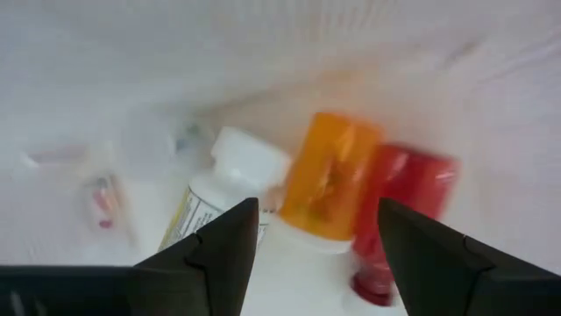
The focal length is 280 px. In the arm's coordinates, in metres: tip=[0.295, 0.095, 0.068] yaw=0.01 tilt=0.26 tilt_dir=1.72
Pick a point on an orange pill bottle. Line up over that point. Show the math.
Orange pill bottle: pixel (329, 175)
Going straight down, the gripper lands at: (304, 186)
Gap right in the picture ≈ 0.013 m
Gap up in the picture ≈ 0.007 m
Picture right, in the arm's axes = (cos(yaw), sin(yaw)) = (cos(0.01), sin(0.01)) = (1.000, 0.010)
Picture up, in the arm's axes = (-sin(yaw), cos(yaw)) = (-0.010, 1.000)
Move = gap right * picture right + gap up * picture up = 0.013 * (1.000, 0.010) + 0.007 * (-0.010, 1.000) = (0.013, 0.007) m
New position = tip + move = (0.295, 0.095) + (0.013, 0.007) = (0.308, 0.102) m
Distance to move = sqrt(0.013^2 + 0.007^2) = 0.015 m
Lined up before moving (within 0.02 m)? 0.015 < 0.02, so yes
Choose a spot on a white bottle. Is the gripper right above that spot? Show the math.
White bottle: pixel (226, 182)
Going straight down, the gripper lands at: (304, 186)
Gap right in the picture ≈ -0.042 m
Gap up in the picture ≈ 0.004 m
Picture right, in the arm's axes = (cos(yaw), sin(yaw)) = (cos(0.01), sin(0.01)) = (1.000, 0.010)
Picture up, in the arm's axes = (-sin(yaw), cos(yaw)) = (-0.010, 1.000)
Move = gap right * picture right + gap up * picture up = -0.042 * (1.000, 0.010) + 0.004 * (-0.010, 1.000) = (-0.042, 0.004) m
New position = tip + move = (0.295, 0.095) + (-0.042, 0.004) = (0.253, 0.099) m
Distance to move = sqrt((-0.042)^2 + 0.004^2) = 0.042 m
Lined up (within 0.02 m)? 0.042 >= 0.02, so no
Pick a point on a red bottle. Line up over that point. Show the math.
Red bottle: pixel (405, 178)
Going straight down, the gripper lands at: (304, 186)
Gap right in the picture ≈ 0.054 m
Gap up in the picture ≈ 0.005 m
Picture right, in the arm's axes = (cos(yaw), sin(yaw)) = (cos(0.01), sin(0.01)) = (1.000, 0.010)
Picture up, in the arm's axes = (-sin(yaw), cos(yaw)) = (-0.010, 1.000)
Move = gap right * picture right + gap up * picture up = 0.054 * (1.000, 0.010) + 0.005 * (-0.010, 1.000) = (0.054, 0.006) m
New position = tip + move = (0.295, 0.095) + (0.054, 0.006) = (0.349, 0.101) m
Distance to move = sqrt(0.054^2 + 0.006^2) = 0.054 m
Lined up before moving (within 0.02 m)? 0.054 >= 0.02, so no
